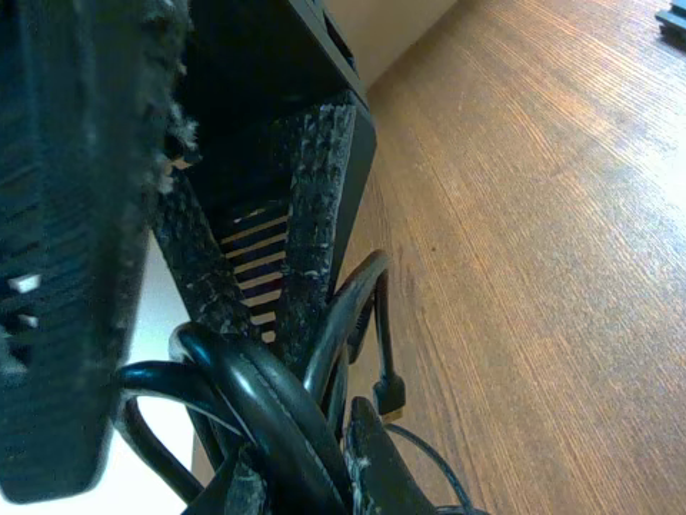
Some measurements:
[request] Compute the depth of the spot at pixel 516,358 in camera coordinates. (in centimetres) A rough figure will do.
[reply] 39 cm, roughly.
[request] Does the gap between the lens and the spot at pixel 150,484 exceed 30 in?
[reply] No.
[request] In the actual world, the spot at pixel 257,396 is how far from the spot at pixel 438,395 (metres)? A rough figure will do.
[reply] Around 0.38 m, point to point.
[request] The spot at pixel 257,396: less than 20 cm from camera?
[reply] Yes.
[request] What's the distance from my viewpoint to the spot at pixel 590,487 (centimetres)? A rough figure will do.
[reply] The spot at pixel 590,487 sits about 31 cm away.
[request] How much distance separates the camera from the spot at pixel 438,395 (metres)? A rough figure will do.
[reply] Looks like 0.43 m.
